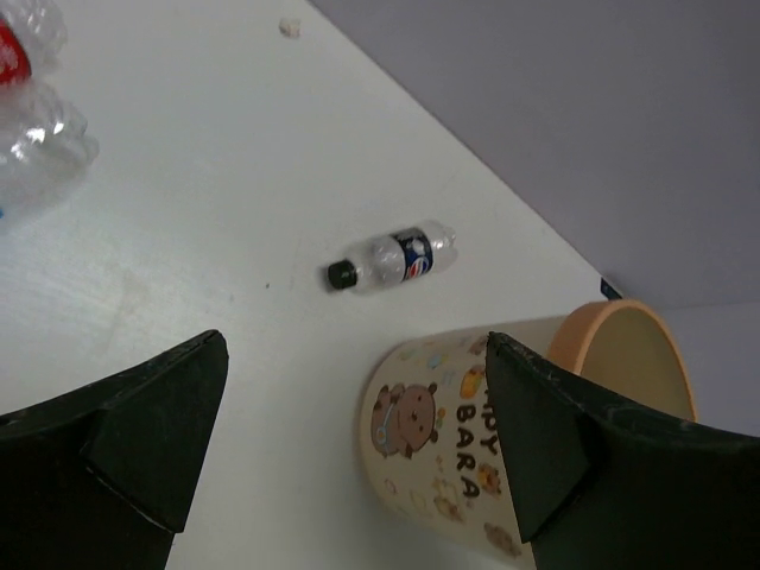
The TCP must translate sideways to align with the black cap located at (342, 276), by 1 inch left.
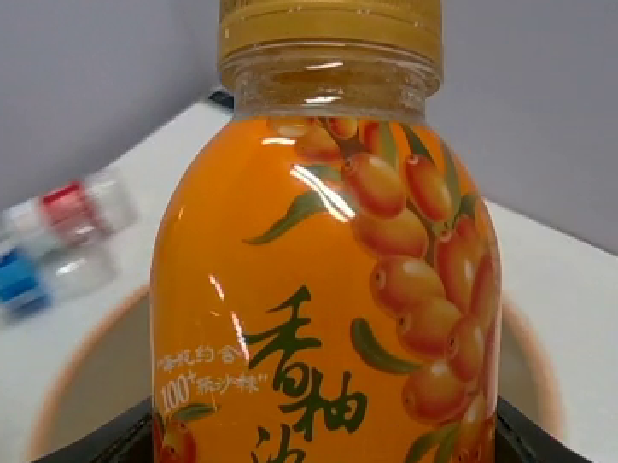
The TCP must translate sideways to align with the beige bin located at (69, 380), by 5 inches left.
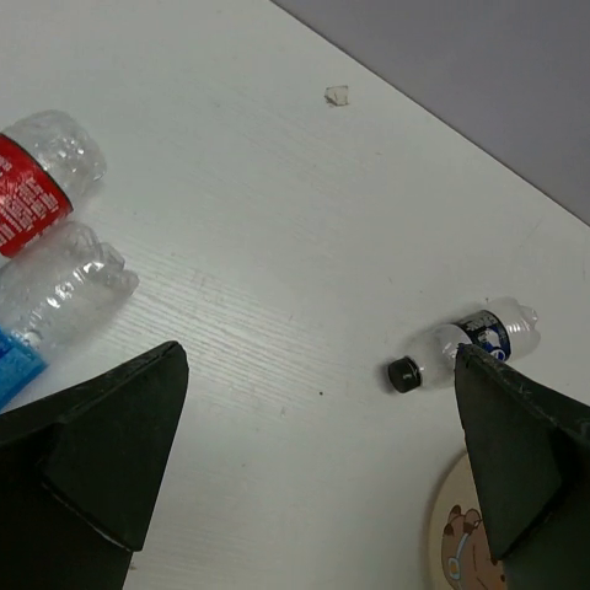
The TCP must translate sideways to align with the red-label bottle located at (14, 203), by 7 inches left.
